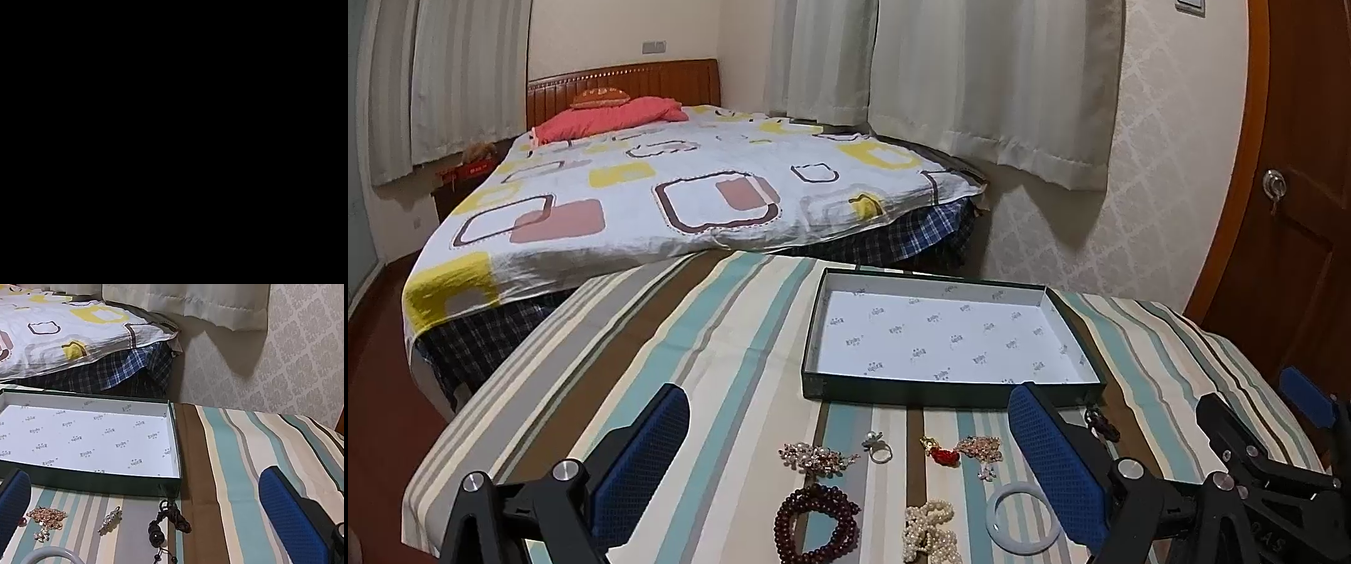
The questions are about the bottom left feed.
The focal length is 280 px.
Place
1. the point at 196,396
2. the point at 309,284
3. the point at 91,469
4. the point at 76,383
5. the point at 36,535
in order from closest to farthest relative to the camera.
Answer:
the point at 36,535 → the point at 91,469 → the point at 309,284 → the point at 76,383 → the point at 196,396

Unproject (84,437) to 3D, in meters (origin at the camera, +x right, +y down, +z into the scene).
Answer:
(-0.143, 0.023, 0.449)

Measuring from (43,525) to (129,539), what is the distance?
0.326 feet

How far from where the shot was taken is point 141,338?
40.50 inches

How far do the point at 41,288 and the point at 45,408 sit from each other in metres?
1.613

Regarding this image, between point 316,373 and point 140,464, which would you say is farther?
point 316,373

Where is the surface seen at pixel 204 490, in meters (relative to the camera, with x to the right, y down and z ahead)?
(0.047, 0.093, 0.385)

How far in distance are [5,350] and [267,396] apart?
2.940 ft

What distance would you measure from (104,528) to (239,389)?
2.793 ft

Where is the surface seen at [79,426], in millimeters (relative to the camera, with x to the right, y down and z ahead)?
(-159, 7, 472)

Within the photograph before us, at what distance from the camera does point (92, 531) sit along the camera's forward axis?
0.297m

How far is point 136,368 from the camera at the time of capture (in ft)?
3.209

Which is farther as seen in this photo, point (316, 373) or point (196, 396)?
point (196, 396)

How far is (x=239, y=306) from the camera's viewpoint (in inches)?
32.89

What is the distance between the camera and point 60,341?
855 mm

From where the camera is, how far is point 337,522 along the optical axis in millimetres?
344

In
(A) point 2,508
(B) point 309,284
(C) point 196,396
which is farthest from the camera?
(C) point 196,396

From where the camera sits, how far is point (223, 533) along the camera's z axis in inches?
12.66

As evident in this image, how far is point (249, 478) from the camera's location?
0.419 m

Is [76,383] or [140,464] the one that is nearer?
[140,464]

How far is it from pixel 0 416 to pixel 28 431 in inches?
3.14

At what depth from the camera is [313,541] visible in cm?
7.1

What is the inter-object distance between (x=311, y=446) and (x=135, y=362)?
2.242ft
